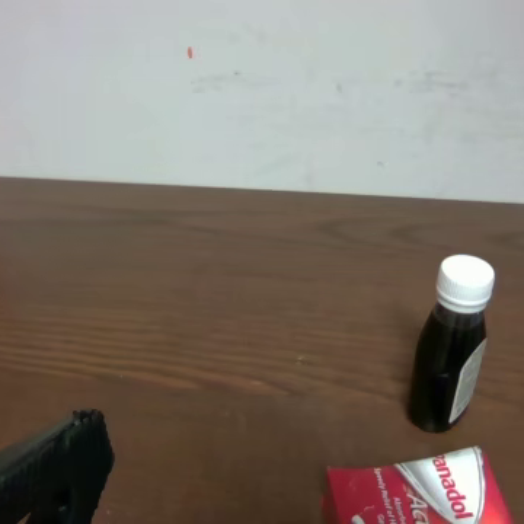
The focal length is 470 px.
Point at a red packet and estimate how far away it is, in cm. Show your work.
Pixel: (437, 489)
Opposite edges: (331, 485), (497, 485)
Apparent span = 497 - 331 = 166 px
Physical span ≈ 8.2 cm
Distance from the camera = focal length * physical span / apparent span = 470 * 8.2 / 166 = 23.2 cm
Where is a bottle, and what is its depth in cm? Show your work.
Pixel: (453, 339)
Opposite edges: (421, 335), (484, 353)
Apparent span = sqrt((484 - 421)^2 + (353 - 335)^2) = 66 px
Physical span ≈ 3.8 cm
Distance from the camera = focal length * physical span / apparent span = 470 * 3.8 / 66 = 27.1 cm
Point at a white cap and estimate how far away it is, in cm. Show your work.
Pixel: (466, 274)
Opposite edges: (458, 312), (470, 257)
Apparent span = sqrt((470 - 458)^2 + (312 - 257)^2) = 56 px
Physical span ≈ 3.2 cm
Distance from the camera = focal length * physical span / apparent span = 470 * 3.2 / 56 = 26.9 cm
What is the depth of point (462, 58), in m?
0.504
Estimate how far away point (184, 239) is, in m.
0.510
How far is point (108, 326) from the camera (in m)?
0.386
